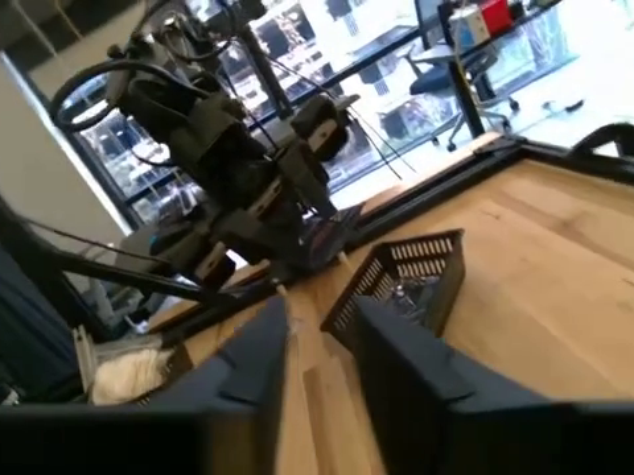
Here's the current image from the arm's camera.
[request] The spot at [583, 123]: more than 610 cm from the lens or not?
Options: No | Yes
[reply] No
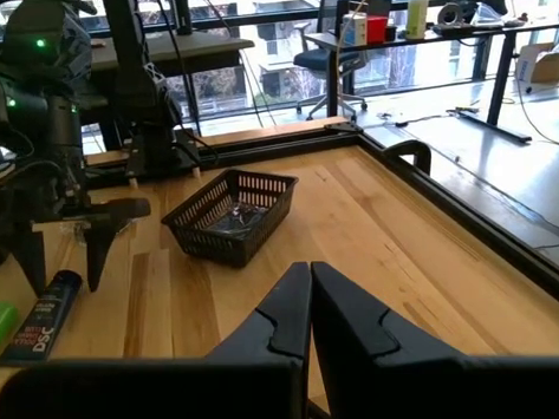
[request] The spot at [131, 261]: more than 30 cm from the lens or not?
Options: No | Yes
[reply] Yes
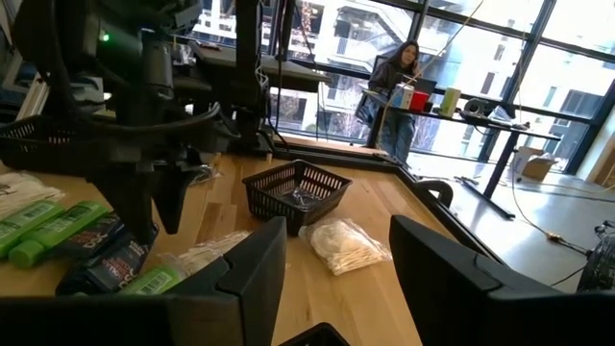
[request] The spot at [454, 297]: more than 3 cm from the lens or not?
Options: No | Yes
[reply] Yes
